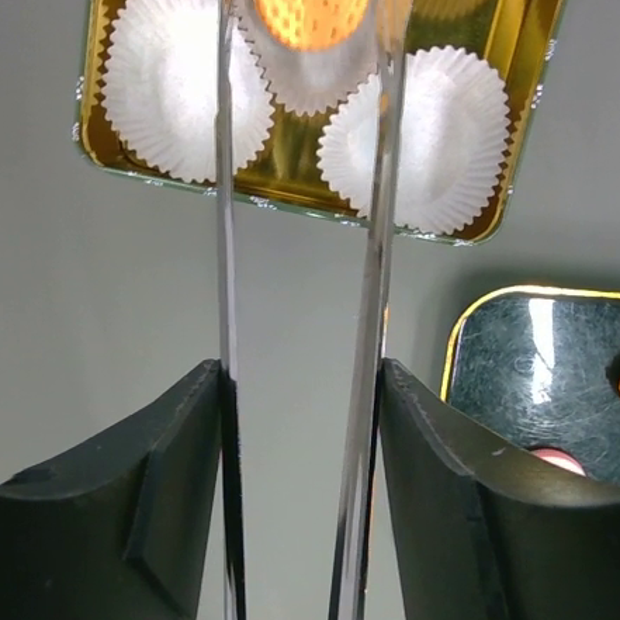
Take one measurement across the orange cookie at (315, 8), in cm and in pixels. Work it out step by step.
True size ~ 4.1 cm
Opposite edges: (256, 8), (366, 8)
Size in the image = 366 - 256 = 110 px
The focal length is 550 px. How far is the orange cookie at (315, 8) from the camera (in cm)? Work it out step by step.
Depth = focal length * true size / size in the image = 550 * 4.1 / 110 = 20.5 cm
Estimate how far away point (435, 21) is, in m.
0.23
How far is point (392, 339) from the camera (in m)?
0.28
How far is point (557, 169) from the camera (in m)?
0.26
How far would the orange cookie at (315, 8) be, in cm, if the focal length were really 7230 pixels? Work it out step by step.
Depth = focal length * true size / size in the image = 7230 * 4.1 / 110 = 269.5 cm
